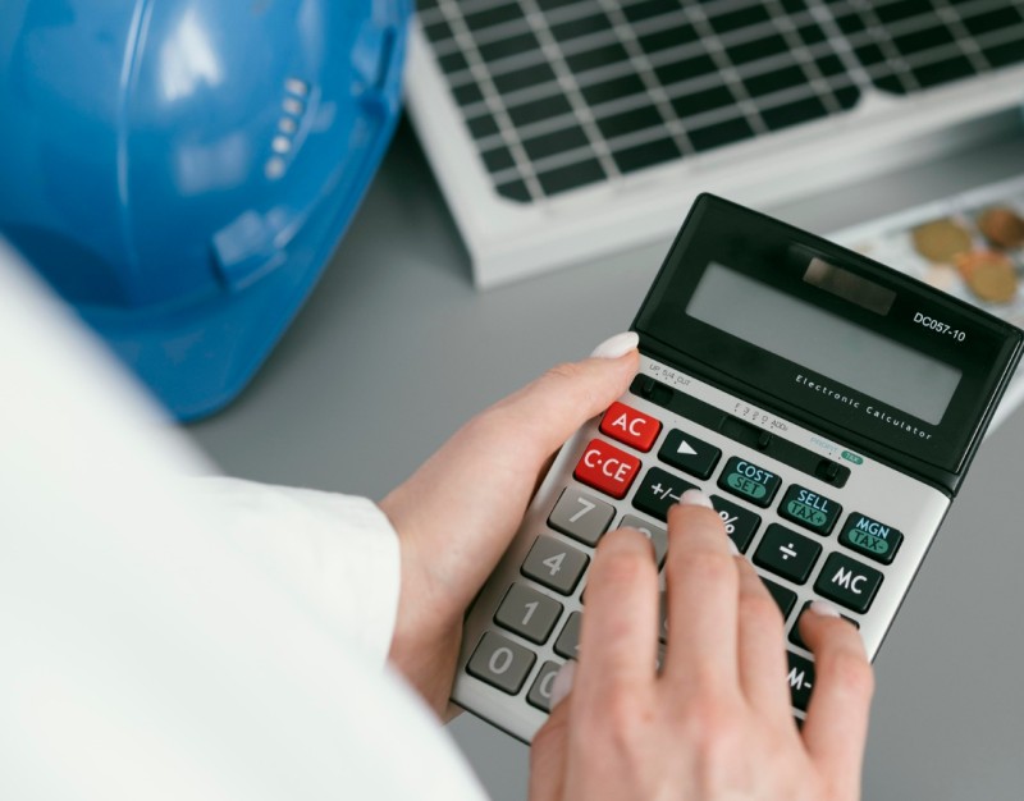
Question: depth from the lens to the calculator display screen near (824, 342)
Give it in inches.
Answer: 27.0

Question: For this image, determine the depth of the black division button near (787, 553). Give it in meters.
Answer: 0.653

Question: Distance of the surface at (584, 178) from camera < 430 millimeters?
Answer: No.

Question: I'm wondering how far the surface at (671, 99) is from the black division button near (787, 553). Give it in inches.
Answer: 12.2

